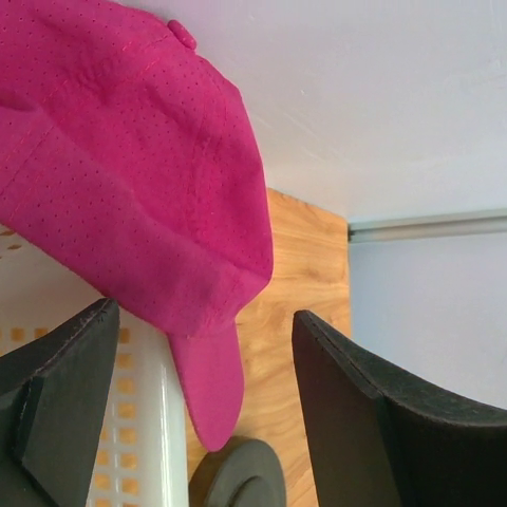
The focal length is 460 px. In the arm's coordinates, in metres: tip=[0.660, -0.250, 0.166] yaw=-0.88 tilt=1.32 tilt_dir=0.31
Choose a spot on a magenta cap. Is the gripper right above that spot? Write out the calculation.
Magenta cap: at (203, 313)
Where the gripper would land: (164, 317)
Offset right in the picture ≈ 0.023 m
Offset up in the picture ≈ 0.004 m
Picture right, in the arm's axes = (cos(yaw), sin(yaw)) = (cos(-0.88), sin(-0.88)) = (0.637, -0.771)
Picture up, in the arm's axes = (-sin(yaw), cos(yaw)) = (0.771, 0.637)
Move = offset right × picture right + offset up × picture up = 0.023 × (0.637, -0.771) + 0.004 × (0.771, 0.637) = (0.018, -0.015) m
Goal = tip + move = (0.660, -0.250) + (0.018, -0.015) = (0.678, -0.265) m
Length of the move = √(0.018² + (-0.015)²) = 0.023 m
Lined up (within 0.02 m)? 0.023 ≥ 0.02, so no
